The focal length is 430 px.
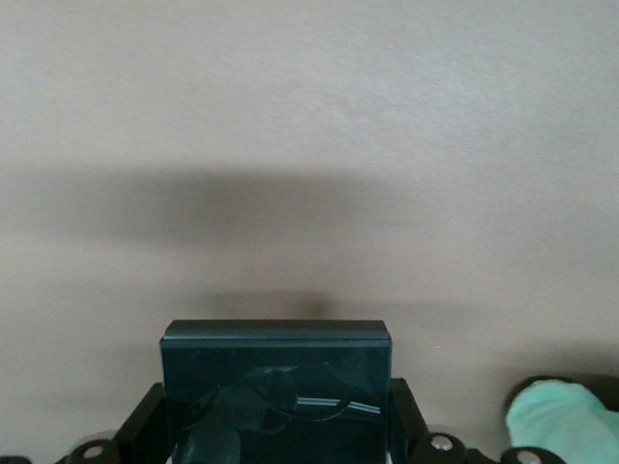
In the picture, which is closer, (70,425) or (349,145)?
(349,145)

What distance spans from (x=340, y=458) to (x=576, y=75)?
0.170 metres

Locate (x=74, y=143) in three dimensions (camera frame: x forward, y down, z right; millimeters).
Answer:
(180, -37, -99)

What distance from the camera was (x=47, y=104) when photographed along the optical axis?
6.96 inches

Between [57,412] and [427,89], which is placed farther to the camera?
[57,412]

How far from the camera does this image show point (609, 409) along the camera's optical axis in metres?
0.199

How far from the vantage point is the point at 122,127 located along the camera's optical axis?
0.585 ft

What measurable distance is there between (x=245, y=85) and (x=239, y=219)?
5.5 centimetres

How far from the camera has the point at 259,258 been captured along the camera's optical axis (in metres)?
0.188

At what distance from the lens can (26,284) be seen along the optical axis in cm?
19.2

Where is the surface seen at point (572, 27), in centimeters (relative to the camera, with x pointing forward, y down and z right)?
(16.9, -8.0, 10.3)

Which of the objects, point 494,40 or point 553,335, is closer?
point 494,40

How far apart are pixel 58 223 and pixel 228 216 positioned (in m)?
0.074

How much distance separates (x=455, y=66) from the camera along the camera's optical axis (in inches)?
6.78

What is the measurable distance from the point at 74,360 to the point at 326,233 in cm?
13.2

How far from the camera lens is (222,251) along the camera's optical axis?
18.8 centimetres

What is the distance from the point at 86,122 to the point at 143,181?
0.033 metres

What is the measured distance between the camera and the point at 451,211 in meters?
0.183

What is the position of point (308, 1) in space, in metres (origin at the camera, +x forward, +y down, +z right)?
(0.168, -0.090, 0.000)

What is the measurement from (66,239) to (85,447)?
0.107 metres

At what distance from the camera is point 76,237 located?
0.615 ft
